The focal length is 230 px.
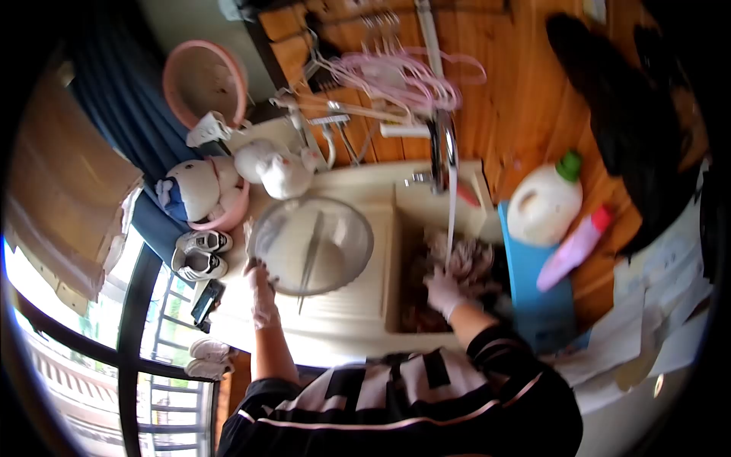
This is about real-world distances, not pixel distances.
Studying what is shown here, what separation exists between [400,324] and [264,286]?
1.449 ft

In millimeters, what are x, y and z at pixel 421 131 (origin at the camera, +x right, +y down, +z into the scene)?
(153, -235, 546)

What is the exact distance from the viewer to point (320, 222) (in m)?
0.755

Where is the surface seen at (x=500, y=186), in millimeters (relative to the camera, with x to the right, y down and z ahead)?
(385, -102, 556)

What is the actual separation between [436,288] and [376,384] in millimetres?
391

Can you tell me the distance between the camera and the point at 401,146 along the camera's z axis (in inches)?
28.44

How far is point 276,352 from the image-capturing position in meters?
0.385

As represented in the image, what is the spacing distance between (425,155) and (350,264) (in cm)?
43.4

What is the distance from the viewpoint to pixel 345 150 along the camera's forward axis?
0.747 metres

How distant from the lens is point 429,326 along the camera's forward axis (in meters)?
0.602

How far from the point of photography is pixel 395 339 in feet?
1.576

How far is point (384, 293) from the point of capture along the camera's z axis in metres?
0.572

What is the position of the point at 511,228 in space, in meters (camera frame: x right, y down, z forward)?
(0.375, 0.011, 0.496)

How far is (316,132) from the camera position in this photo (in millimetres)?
734

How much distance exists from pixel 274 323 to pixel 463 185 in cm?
70.5

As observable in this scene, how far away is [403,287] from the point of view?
0.736 m

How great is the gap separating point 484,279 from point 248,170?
850mm

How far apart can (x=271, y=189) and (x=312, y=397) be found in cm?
63.4
